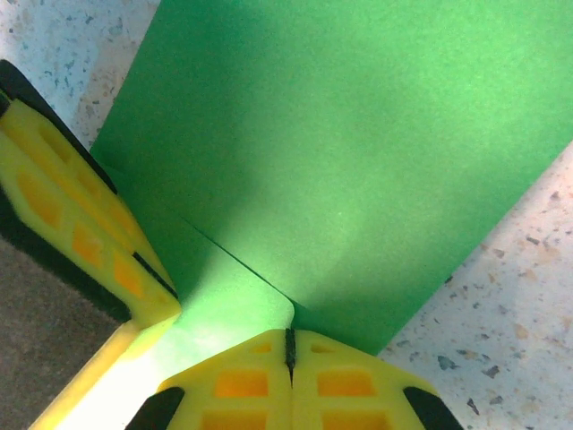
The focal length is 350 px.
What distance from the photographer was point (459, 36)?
0.073m

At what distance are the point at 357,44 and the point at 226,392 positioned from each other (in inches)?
3.17

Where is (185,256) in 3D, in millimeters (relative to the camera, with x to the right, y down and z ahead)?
(-29, 11, 101)

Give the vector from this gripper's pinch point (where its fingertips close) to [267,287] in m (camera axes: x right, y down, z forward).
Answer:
(-0.007, -0.016, 0.001)

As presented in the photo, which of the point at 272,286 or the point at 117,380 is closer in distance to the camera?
the point at 272,286

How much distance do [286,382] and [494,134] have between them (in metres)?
0.066

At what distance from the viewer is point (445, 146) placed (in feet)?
0.251

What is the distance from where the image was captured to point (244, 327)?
9.8 cm

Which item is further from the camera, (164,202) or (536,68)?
(164,202)

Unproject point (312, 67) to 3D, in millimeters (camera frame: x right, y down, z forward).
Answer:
(6, -36, 83)

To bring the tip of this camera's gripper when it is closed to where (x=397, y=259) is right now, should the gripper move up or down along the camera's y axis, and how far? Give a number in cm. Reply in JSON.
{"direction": "up", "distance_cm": 2.5}

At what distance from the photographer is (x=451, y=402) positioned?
3.32 inches

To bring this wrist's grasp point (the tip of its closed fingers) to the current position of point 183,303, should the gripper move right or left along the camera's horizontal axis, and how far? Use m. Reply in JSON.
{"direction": "left", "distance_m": 0.032}

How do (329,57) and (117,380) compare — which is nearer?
(329,57)

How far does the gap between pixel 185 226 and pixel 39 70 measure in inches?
2.68

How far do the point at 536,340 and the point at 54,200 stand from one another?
10.3 cm

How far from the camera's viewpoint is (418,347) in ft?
0.278

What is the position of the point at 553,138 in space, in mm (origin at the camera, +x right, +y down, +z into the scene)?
(54, -16, 70)

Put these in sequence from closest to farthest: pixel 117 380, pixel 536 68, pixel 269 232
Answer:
pixel 536 68
pixel 269 232
pixel 117 380

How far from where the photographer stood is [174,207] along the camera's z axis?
3.92 inches

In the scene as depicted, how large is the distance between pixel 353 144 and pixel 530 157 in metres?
0.037

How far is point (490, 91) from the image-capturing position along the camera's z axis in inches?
2.86

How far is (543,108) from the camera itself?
0.070 meters

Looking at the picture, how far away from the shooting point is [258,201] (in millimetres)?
92

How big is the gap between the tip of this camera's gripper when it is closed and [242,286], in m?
0.022

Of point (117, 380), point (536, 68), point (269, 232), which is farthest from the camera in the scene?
point (117, 380)
